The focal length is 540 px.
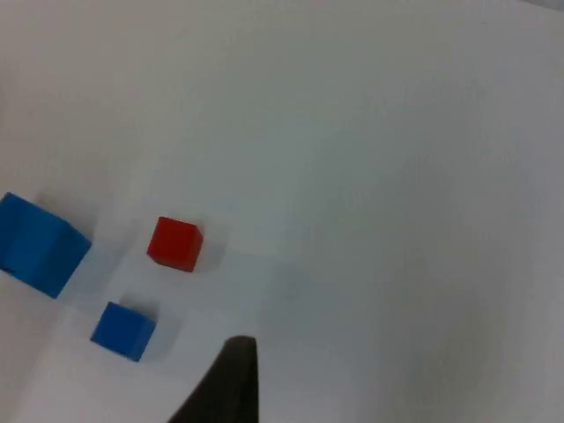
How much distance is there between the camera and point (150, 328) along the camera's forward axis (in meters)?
0.379

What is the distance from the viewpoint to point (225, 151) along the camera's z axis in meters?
0.440

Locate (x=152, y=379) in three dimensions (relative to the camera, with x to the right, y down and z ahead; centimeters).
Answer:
(-8.9, 10.6, 37.6)

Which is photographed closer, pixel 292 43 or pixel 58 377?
pixel 58 377

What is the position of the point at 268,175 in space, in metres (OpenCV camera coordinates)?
(-0.010, -0.041, 0.431)

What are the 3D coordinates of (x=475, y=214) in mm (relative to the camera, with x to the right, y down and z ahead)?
(150, -9, 417)

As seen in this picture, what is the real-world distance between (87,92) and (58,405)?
0.254 meters

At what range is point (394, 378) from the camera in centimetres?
37.3

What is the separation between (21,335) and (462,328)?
31.5 cm

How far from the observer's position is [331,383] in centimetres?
37.2

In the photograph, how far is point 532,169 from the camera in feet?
1.410

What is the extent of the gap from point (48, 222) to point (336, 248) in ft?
0.669

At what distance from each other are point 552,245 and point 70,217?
1.207ft

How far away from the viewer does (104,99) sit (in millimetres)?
459

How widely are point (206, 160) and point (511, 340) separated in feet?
0.872

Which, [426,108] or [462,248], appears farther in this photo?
[426,108]

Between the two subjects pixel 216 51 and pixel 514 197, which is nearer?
pixel 514 197

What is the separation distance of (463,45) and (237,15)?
0.665ft

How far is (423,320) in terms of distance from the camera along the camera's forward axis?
0.387 m

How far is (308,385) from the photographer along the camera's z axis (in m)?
0.372

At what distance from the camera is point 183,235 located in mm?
384

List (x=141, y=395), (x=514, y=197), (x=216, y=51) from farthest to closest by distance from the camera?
(x=216, y=51) → (x=514, y=197) → (x=141, y=395)

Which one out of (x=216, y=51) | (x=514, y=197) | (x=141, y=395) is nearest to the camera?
(x=141, y=395)
